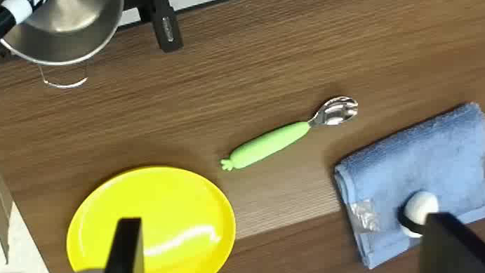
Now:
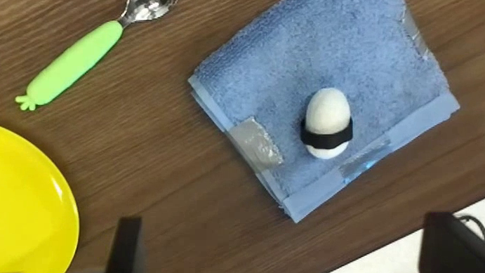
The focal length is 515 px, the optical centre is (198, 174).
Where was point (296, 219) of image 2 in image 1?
[371, 267]
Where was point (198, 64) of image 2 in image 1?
[345, 158]
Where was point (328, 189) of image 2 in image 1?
[396, 251]
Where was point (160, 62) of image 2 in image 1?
[320, 150]
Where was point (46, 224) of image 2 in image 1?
[203, 245]
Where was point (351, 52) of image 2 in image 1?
[445, 170]
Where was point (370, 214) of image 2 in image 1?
[410, 267]
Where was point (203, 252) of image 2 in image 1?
out of view
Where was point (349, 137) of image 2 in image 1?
hidden
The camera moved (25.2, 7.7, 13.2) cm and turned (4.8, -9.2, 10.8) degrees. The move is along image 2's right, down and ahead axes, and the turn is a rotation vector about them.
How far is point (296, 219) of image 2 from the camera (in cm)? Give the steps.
Match in image 1: (371, 267)
Lens distortion: small
Corrected for the turn = (371, 267) rotated by (-4.8, 9.2, -10.8) degrees = (493, 275)
Disparity in x = 493 - 296 = 197 px
Pixels from centre = 493 - 198 = 295 px
Depth = (focal length * move right - pixels from centre * move ahead) / disparity = (515 * 25.2 - 295 * 13.2) / 197 = (12978 - 3894) / 197 = 9084 / 197 = 46.1 cm
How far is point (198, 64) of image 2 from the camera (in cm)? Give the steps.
Match in image 1: (345, 158)
Lens distortion: small
Corrected for the turn = (345, 158) rotated by (-4.8, 9.2, -10.8) degrees = (437, 164)
Disparity in x = 437 - 198 = 239 px
Pixels from centre = 437 - 198 = 239 px
Depth = (focal length * move right - pixels from centre * move ahead) / disparity = (515 * 25.2 - 239 * 13.2) / 239 = (12978 - 3154.8) / 239 = 9823.2 / 239 = 41.1 cm
